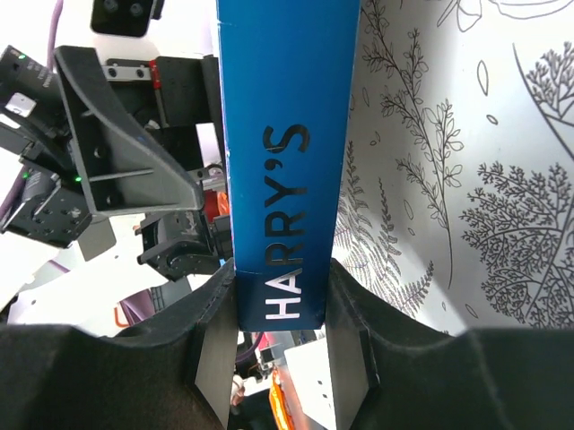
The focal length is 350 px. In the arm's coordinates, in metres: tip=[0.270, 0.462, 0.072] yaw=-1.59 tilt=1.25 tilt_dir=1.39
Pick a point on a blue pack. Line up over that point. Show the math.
Blue pack: pixel (285, 51)
Where the gripper would land: (389, 237)
Offset right in the picture ≈ 0.009 m (as if seen from straight overhead; perspective puts the point's pixel left of the landing spot)
Offset up in the picture ≈ 0.087 m
Picture right, in the arm's axes = (cos(yaw), sin(yaw)) = (cos(-1.59), sin(-1.59)) = (-0.019, -1.000)
Picture up, in the arm's axes = (-sin(yaw), cos(yaw)) = (1.000, -0.019)
Move = offset right × picture right + offset up × picture up = 0.009 × (-0.019, -1.000) + 0.087 × (1.000, -0.019) = (0.087, -0.011) m
Goal = tip + move = (0.270, 0.462) + (0.087, -0.011) = (0.357, 0.451) m
Length of the move = √(0.087² + (-0.011)²) = 0.088 m
Lined up before moving (within 0.02 m)? 0.088 ≥ 0.02, so no
